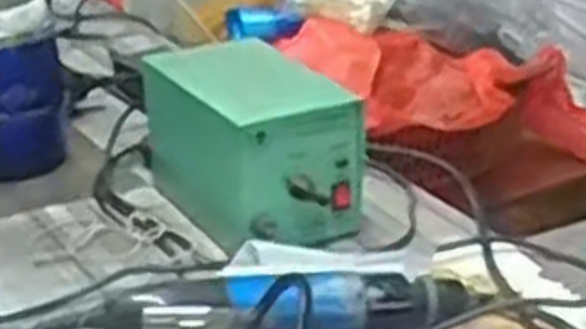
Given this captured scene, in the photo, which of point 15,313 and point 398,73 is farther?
point 398,73

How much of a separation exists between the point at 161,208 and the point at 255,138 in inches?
4.78

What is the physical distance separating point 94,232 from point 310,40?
0.886 ft

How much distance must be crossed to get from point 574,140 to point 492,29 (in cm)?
16.7

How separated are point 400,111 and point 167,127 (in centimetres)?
21.7

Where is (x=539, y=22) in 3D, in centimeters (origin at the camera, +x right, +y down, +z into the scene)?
(24.1, -13.9, 115.0)

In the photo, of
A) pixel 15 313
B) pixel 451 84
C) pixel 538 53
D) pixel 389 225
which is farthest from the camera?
pixel 538 53

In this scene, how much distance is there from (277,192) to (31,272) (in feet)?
0.53

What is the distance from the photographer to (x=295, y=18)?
101.1 centimetres

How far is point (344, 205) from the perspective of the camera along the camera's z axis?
77.8 centimetres

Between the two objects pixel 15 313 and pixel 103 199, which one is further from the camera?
pixel 103 199

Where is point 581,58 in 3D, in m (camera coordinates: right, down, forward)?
(0.393, -0.145, 1.603)

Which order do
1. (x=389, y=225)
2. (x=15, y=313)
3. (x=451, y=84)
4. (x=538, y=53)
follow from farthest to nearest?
(x=538, y=53) > (x=451, y=84) > (x=389, y=225) > (x=15, y=313)

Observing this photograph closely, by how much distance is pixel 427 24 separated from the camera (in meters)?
1.04

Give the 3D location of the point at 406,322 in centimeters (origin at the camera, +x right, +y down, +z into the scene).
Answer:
(6.4, 8.9, 66.5)

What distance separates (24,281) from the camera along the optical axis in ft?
2.44

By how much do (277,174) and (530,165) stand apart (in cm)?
50.3

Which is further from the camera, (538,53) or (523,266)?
(538,53)

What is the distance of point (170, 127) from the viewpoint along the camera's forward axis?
32.69 inches

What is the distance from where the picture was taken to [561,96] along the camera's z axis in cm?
113.3

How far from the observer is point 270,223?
74.6 centimetres

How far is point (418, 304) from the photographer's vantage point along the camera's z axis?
2.227ft

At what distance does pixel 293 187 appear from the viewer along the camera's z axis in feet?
2.47
